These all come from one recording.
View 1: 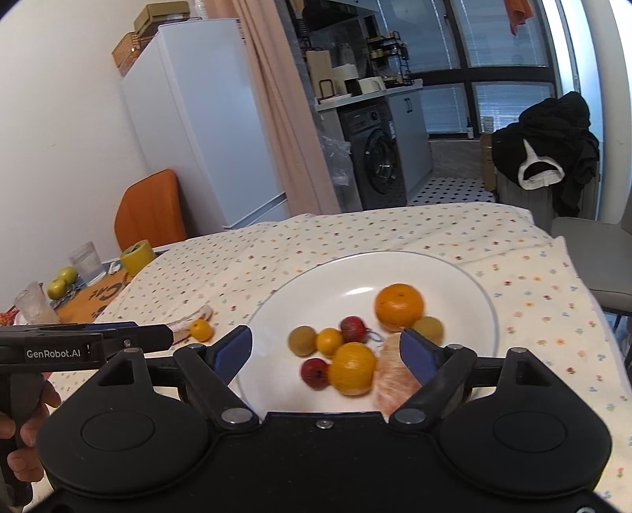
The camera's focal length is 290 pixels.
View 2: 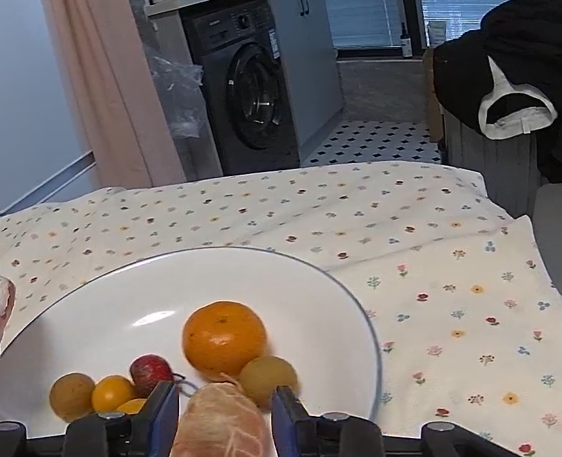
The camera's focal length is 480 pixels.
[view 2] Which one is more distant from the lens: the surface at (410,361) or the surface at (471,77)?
surface at (471,77)
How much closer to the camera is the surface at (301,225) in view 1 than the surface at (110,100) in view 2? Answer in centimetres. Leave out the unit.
66.4
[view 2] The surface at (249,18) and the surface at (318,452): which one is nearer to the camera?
surface at (318,452)
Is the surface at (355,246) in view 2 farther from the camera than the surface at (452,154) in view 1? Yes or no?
no
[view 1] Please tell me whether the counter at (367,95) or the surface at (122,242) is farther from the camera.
counter at (367,95)
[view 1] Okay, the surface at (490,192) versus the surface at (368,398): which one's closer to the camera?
surface at (368,398)
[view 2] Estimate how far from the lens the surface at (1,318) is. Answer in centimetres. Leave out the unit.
20.5
